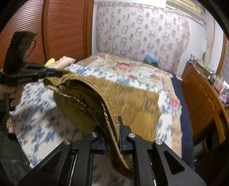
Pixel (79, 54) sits 122.3 cm from the camera.
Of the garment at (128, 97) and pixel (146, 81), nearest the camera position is the garment at (128, 97).
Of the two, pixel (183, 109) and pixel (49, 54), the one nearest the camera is pixel (183, 109).
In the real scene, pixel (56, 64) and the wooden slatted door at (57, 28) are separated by 71.0 cm, point to point.
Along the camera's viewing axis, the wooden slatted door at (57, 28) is 65.9 cm out.
